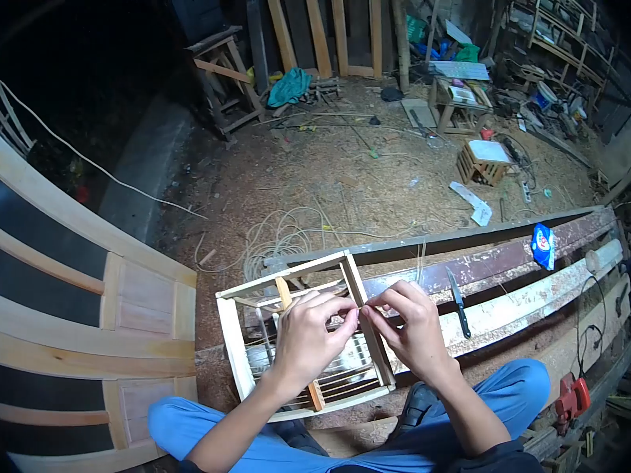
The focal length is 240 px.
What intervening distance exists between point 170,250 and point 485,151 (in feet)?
7.27

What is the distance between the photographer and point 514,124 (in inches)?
58.40

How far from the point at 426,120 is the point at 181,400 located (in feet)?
7.07

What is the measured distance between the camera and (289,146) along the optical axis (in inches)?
68.00

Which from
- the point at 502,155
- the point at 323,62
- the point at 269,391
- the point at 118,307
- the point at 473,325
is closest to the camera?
the point at 269,391

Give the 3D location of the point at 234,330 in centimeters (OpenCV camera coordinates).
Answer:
(-12.4, 14.4, 33.8)

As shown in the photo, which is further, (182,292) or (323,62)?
(323,62)

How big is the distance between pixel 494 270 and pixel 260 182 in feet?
4.76

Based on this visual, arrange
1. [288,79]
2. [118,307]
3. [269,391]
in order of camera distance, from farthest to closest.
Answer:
1. [288,79]
2. [118,307]
3. [269,391]

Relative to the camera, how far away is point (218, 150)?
5.979 feet

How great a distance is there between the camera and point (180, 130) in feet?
6.92

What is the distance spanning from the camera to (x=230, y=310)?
352mm

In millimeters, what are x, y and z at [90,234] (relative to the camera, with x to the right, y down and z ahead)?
(-912, -12, 661)

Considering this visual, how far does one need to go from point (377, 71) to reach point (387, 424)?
2.57 metres

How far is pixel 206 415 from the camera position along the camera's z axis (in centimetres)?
30.9

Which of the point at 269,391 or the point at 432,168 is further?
the point at 432,168

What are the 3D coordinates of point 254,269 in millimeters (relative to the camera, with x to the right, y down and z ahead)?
(-343, 183, 1330)

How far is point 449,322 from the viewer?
593mm

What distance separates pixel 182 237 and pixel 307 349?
1.56 meters

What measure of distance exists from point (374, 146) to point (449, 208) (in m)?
0.67

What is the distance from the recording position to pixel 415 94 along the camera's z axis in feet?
5.73

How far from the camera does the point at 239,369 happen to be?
0.31m

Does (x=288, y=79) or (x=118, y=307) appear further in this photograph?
(x=288, y=79)
